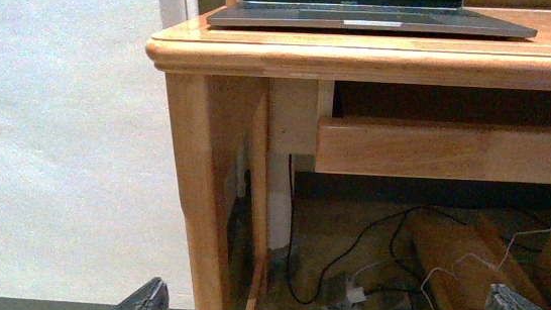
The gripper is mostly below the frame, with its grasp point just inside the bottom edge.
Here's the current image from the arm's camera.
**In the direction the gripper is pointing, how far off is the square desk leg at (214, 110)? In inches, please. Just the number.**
11.5

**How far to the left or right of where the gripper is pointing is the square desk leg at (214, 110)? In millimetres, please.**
left 79

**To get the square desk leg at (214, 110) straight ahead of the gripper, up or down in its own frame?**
down

